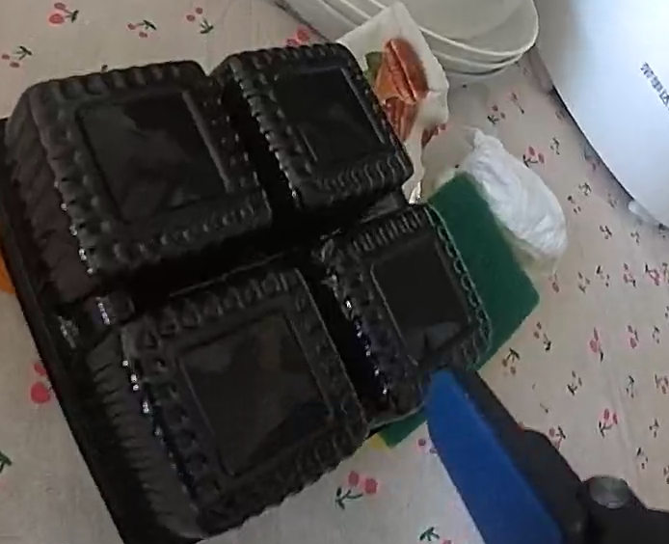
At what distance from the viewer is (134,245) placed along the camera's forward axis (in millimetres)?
108

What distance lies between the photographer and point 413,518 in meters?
0.204

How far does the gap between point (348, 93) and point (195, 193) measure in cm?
6.2

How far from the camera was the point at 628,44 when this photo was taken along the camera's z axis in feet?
1.006

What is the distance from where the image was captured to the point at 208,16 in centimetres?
24.3

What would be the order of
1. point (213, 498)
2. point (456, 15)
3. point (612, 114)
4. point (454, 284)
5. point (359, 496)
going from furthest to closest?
point (612, 114) > point (456, 15) > point (359, 496) > point (454, 284) > point (213, 498)

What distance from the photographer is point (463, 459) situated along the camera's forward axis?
99mm

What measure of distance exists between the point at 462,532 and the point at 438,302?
109 mm

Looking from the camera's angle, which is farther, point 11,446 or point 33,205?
point 11,446

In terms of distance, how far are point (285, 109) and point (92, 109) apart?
0.050 m

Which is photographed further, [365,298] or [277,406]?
[365,298]

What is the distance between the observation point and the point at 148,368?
0.105 m

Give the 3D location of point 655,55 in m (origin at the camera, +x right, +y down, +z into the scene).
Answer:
(0.197, -0.116, 0.297)

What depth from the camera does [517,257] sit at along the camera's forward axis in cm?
23.4

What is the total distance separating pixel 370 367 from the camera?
136 millimetres

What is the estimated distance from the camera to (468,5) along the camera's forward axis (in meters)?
0.239

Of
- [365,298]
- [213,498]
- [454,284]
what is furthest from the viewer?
[454,284]

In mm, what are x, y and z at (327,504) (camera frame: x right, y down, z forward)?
(1, 79, 191)

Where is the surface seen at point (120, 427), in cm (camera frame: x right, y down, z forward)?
(-4.0, 3.1, 10.8)

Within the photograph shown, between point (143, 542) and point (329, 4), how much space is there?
8.49 inches

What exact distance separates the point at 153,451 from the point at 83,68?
0.161m

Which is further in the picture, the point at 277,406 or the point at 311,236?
the point at 311,236

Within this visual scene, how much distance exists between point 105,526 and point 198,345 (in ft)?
0.270
